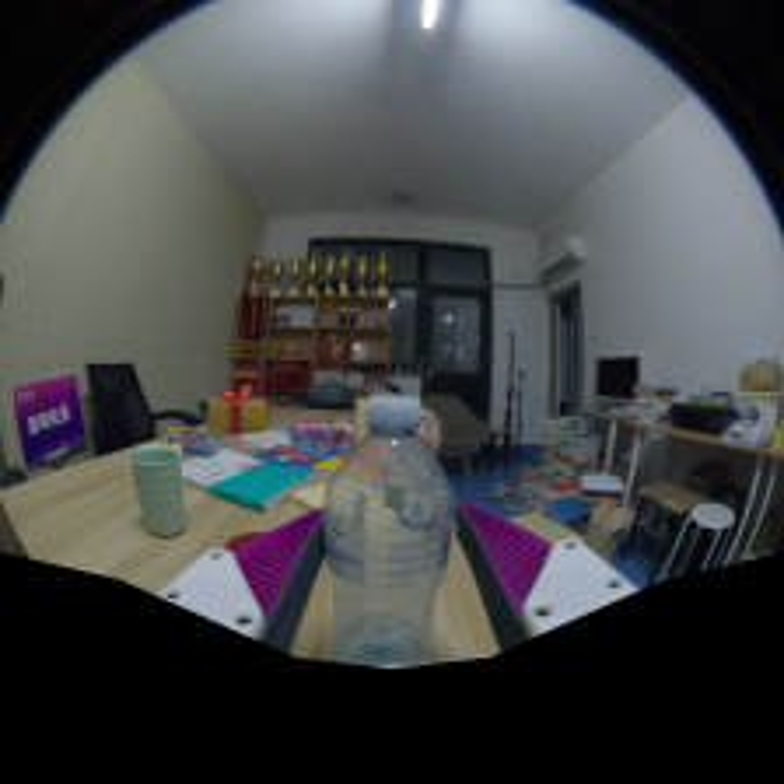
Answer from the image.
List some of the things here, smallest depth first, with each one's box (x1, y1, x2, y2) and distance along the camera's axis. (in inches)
green ceramic cup: [130, 448, 186, 536]; 10.7 in
teal book: [210, 466, 312, 511]; 18.9 in
gift box: [206, 388, 270, 434]; 34.1 in
black computer monitor: [595, 357, 640, 399]; 82.4 in
white air conditioner: [539, 234, 588, 284]; 106.5 in
wooden bookshelf: [231, 294, 392, 396]; 130.1 in

